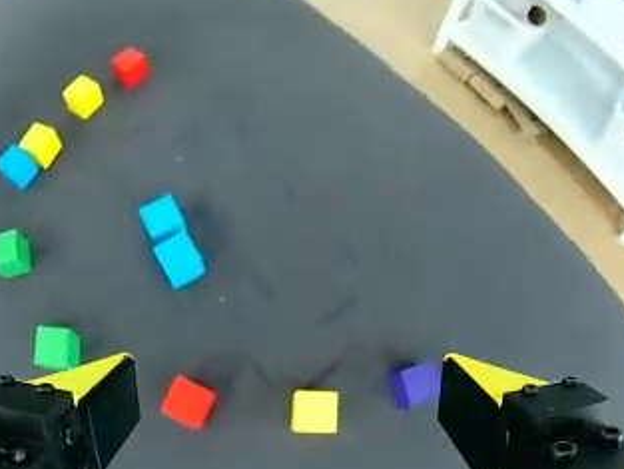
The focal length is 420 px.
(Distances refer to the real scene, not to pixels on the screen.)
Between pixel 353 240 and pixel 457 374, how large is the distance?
0.286 m

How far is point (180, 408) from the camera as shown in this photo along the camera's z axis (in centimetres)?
27.5

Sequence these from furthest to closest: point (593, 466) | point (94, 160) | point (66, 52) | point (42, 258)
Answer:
point (66, 52) > point (94, 160) > point (42, 258) > point (593, 466)

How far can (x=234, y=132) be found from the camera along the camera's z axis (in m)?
0.422

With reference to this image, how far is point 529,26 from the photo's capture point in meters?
1.181

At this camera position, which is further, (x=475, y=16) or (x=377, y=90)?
(x=475, y=16)

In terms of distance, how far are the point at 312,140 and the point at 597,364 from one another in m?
0.390

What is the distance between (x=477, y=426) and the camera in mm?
87

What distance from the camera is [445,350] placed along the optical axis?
350 millimetres

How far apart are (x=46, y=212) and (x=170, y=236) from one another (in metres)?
0.145

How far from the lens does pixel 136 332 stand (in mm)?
323

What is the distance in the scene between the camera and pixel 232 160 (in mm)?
407

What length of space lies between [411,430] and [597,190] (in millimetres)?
1561

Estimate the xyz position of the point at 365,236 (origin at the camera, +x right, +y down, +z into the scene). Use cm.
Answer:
(5.0, 0.2, 38.9)

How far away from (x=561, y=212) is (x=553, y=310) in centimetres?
117.6

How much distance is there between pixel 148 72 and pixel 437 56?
57.11 inches

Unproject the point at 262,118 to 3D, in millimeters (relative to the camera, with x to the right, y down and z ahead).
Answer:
(-53, -123, 434)

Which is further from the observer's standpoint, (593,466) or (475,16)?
(475,16)

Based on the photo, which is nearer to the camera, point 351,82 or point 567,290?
point 567,290

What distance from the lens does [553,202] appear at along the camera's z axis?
1.353 metres

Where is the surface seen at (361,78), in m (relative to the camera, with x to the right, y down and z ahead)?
(0.060, -0.186, 0.479)

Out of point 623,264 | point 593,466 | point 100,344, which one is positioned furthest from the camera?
point 623,264

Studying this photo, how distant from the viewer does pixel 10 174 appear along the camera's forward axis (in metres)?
0.340
